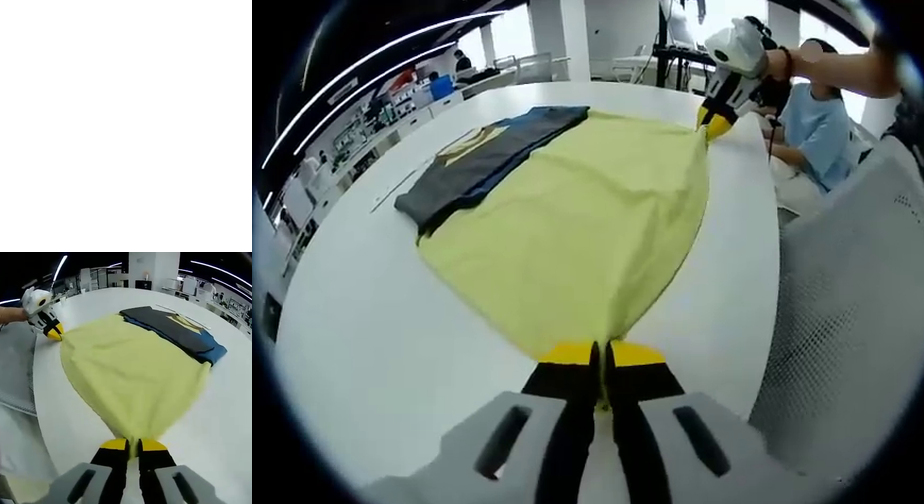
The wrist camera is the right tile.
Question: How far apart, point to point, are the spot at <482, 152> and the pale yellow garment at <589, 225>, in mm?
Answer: ~234 millimeters

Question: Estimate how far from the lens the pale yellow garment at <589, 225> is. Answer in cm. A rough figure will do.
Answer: ~18 centimeters

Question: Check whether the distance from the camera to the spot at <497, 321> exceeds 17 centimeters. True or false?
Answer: false

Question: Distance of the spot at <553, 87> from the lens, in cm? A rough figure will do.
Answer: ~58 centimeters

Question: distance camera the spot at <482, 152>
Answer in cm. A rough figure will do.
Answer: ~29 centimeters

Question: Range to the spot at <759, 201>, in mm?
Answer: ~181 millimeters

